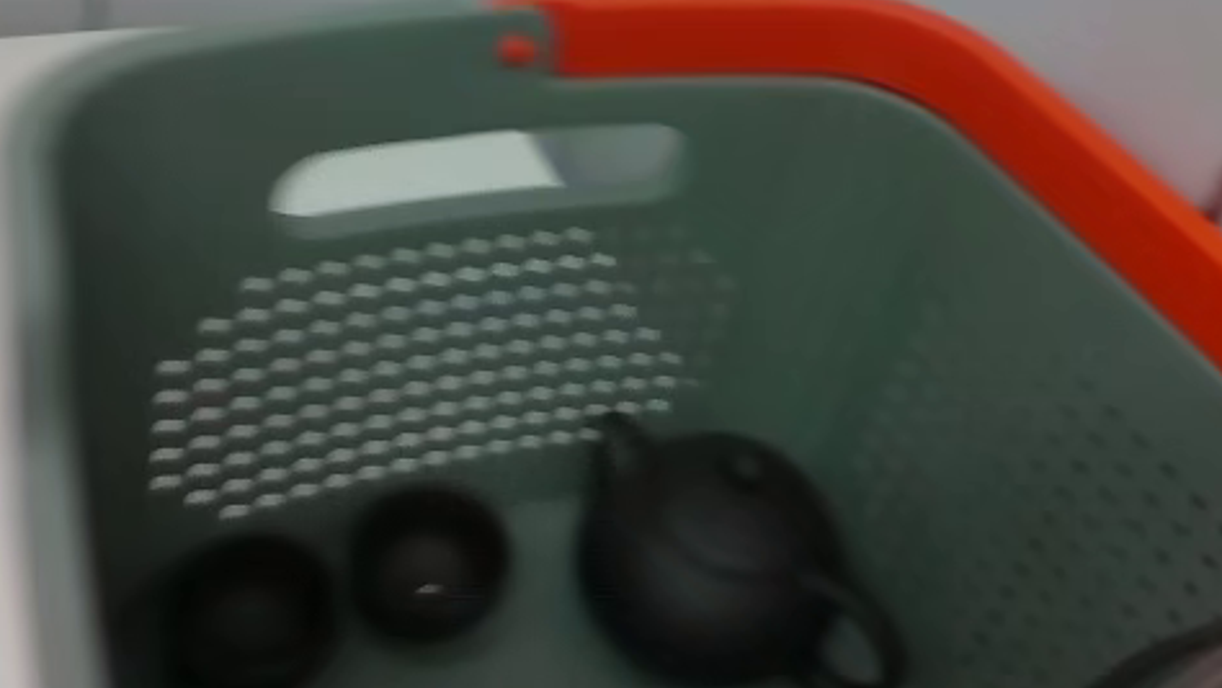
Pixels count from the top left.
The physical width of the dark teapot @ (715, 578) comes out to 8.2 cm.
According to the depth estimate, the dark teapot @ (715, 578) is 44.0 cm from the camera.
